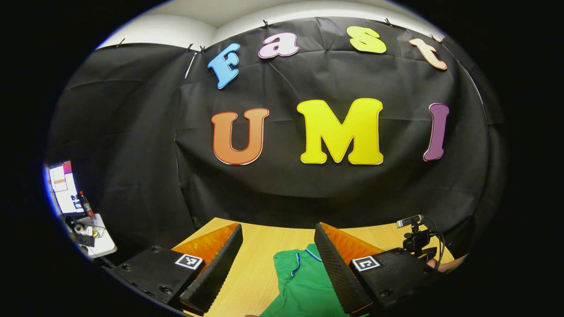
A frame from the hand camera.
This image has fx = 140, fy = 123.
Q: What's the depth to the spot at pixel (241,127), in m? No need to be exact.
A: 0.61
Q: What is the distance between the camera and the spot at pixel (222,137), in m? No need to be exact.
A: 0.64
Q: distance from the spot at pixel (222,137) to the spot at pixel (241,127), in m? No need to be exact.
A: 0.12
